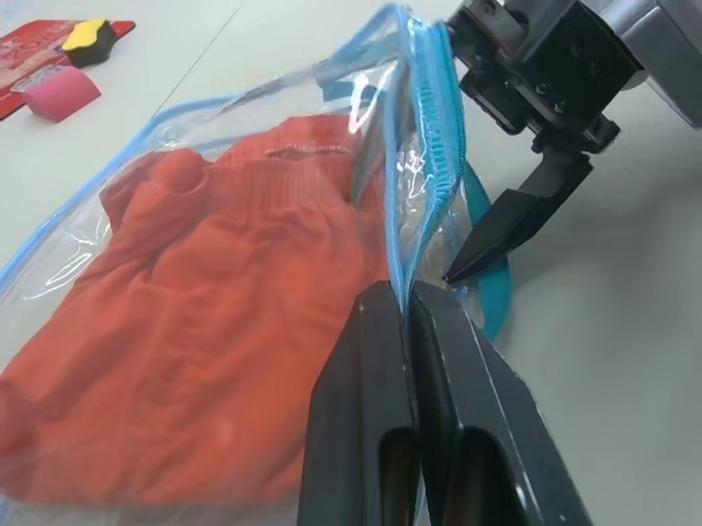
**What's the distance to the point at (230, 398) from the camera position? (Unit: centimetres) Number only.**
14.2

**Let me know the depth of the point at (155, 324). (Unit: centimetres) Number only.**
16.4

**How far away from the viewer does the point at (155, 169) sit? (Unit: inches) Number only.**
7.8

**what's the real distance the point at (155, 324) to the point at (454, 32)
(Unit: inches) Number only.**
6.3

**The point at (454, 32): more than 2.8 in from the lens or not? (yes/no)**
yes

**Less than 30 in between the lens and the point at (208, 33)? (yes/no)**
yes

